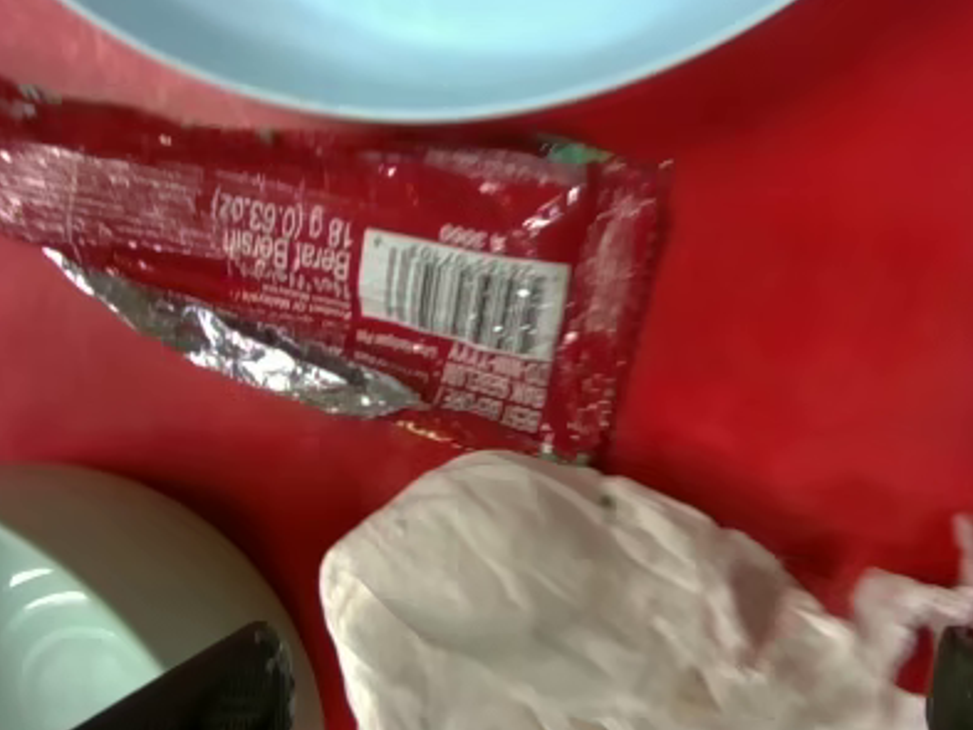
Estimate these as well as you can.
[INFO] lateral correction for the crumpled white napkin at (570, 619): 0.2 inches left
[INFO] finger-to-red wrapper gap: 3.2 inches
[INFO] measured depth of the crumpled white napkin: 4.1 inches
